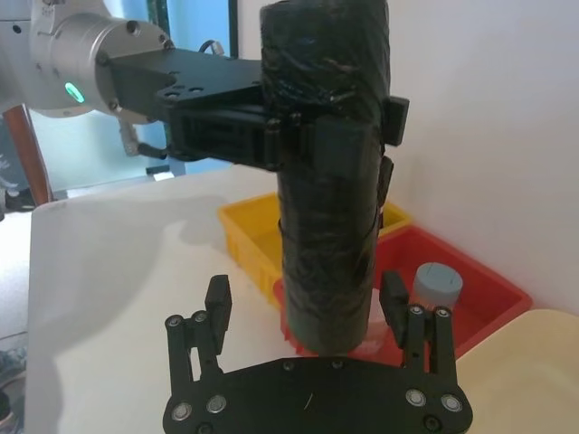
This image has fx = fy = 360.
Of the spot at pixel [504, 55] and the spot at pixel [280, 146], is the latter farther from the camera? Return a boolean.
=> false
So how far away from us is the spot at pixel [281, 162] in this picture?
=> about 13.3 cm
Depth to the spot at pixel [181, 37], please.
=> about 137.4 cm
How far into the scene is the spot at pixel [162, 186], counting from the camera?
=> about 68.9 cm
Compute the depth of the spot at pixel [546, 125] in camera coordinates.
=> about 34.6 cm
Measure how far the spot at pixel [417, 377] and the spot at pixel [281, 162] are from each other.
=> about 8.5 cm
